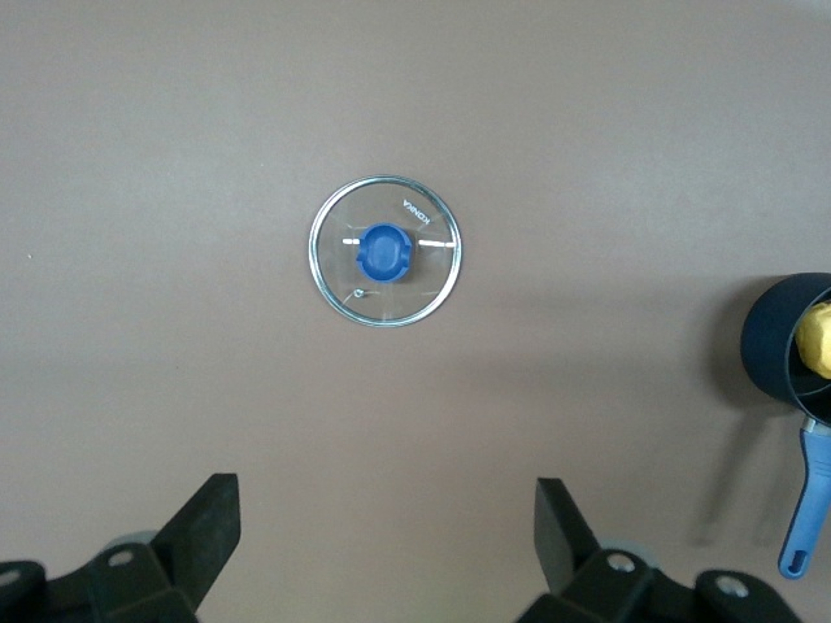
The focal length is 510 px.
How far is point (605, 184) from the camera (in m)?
0.570
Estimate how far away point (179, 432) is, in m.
0.604
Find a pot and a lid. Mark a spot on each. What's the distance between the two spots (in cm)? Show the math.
Pot: pixel (775, 351), depth ≈ 53.5 cm
Lid: pixel (386, 252), depth ≈ 52.0 cm
Difference across the image ≈ 42.9 cm
Depth difference = 53.5 - 52.0 = 1.5 cm
Total distance = √(difference across the image² + depth difference²) = √(42.9² + 1.5²) = 42.9 cm
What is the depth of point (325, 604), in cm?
64.2
